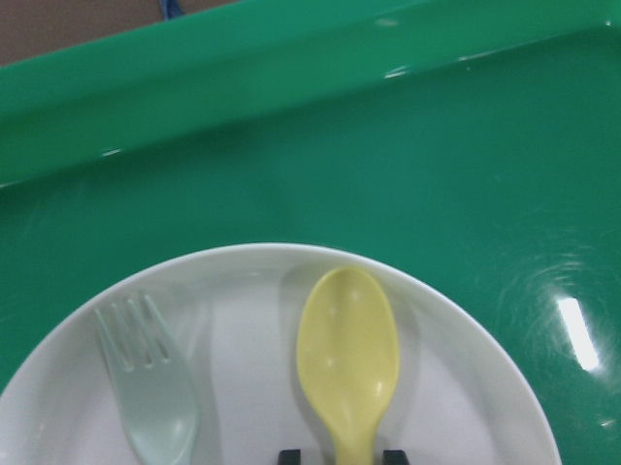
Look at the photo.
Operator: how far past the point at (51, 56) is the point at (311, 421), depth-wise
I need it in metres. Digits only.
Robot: 0.031
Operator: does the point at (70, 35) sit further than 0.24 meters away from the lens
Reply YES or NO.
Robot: NO
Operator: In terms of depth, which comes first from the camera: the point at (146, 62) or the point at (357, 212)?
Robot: point at (146, 62)
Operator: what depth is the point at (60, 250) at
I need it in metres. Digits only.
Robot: 0.156
